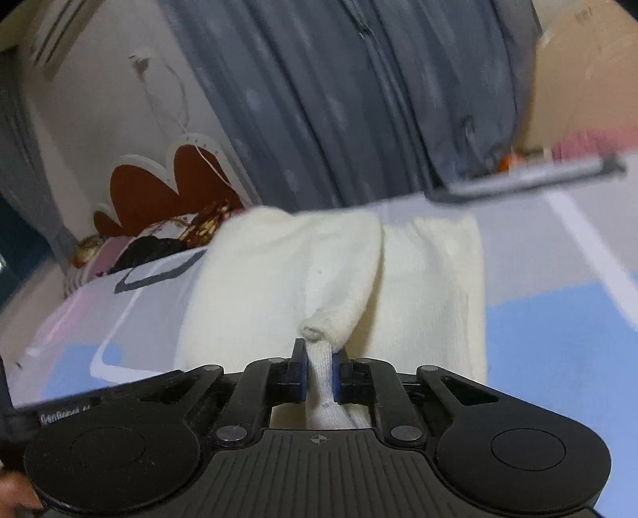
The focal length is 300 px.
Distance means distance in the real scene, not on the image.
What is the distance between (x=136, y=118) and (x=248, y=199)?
0.781 meters

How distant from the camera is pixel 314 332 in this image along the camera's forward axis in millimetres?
131

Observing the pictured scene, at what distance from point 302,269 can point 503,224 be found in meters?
0.144

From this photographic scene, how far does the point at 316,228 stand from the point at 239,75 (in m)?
1.011

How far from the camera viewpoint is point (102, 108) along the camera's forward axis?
43.26 inches

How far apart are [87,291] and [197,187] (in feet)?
2.929

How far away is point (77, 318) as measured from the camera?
435 mm

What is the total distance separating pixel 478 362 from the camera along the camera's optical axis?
0.118 m

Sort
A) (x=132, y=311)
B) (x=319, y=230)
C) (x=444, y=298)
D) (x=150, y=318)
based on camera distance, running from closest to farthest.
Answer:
(x=444, y=298) < (x=319, y=230) < (x=150, y=318) < (x=132, y=311)

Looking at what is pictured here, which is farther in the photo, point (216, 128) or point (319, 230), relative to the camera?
point (216, 128)

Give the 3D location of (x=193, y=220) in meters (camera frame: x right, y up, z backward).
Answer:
(-0.570, 0.249, -1.232)

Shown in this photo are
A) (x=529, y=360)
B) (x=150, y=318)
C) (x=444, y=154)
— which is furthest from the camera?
(x=444, y=154)

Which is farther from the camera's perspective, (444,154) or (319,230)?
(444,154)

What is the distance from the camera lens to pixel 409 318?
14.7 centimetres

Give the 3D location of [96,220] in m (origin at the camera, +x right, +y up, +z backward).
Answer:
(-1.556, 0.385, -1.588)

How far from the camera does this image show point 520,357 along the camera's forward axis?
110 mm

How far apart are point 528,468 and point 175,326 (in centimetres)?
28.7

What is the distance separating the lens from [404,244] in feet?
0.612

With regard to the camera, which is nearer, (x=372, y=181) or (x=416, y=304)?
(x=416, y=304)

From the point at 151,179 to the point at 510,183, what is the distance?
1.598 metres

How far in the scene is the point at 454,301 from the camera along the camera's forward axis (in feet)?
0.461

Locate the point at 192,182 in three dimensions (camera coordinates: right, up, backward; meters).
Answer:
(-0.618, 0.452, -1.283)

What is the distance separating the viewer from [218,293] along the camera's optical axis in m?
0.178
